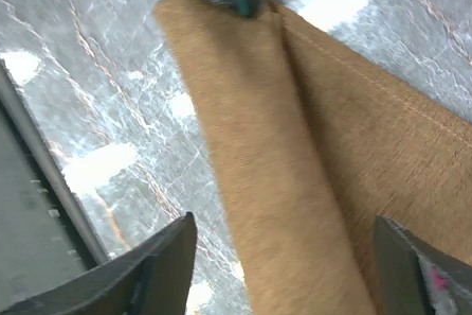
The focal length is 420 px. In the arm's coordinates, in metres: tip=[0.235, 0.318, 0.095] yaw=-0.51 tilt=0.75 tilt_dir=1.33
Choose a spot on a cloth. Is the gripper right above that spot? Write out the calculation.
Cloth: pixel (325, 145)
Spot straight below the gripper: (309, 197)
Error right in the picture: about 0.003 m
Error up in the picture: about 0.022 m
Picture right, in the arm's axes = (cos(yaw), sin(yaw)) = (cos(-0.51), sin(-0.51)) = (0.873, -0.488)
Picture up, in the arm's axes = (-sin(yaw), cos(yaw)) = (0.488, 0.873)
Move = error right * picture right + error up * picture up = 0.003 * (0.873, -0.488) + 0.022 * (0.488, 0.873) = (0.013, 0.018) m
Target = tip + move = (0.235, 0.318) + (0.013, 0.018) = (0.248, 0.336) m
Distance to move = sqrt(0.013^2 + 0.018^2) = 0.022 m
Lined up (within 0.02 m)? 0.022 >= 0.02, so no
